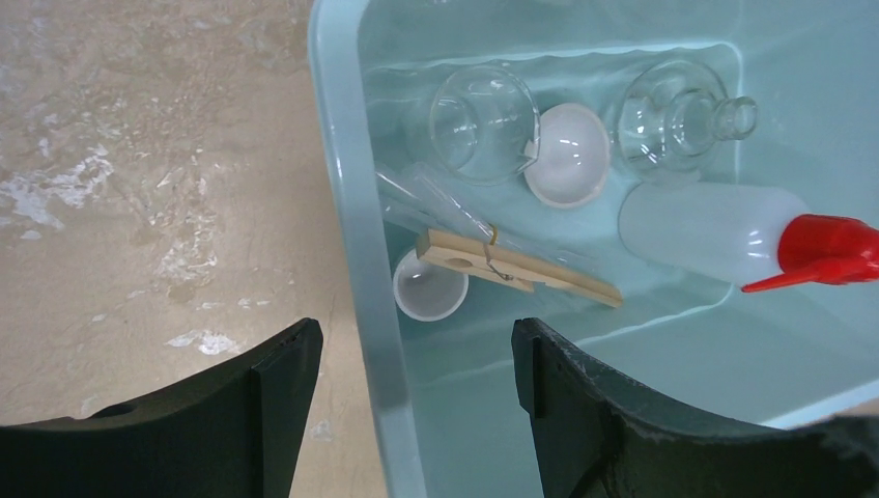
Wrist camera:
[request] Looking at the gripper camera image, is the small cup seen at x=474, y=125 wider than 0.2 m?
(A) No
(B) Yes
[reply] A
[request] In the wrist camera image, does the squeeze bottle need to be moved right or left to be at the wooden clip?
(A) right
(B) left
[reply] B
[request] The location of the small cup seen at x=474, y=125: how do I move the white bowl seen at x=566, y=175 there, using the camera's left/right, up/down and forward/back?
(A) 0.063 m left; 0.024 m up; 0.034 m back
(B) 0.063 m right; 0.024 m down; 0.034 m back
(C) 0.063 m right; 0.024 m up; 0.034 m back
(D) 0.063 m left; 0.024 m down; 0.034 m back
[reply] A
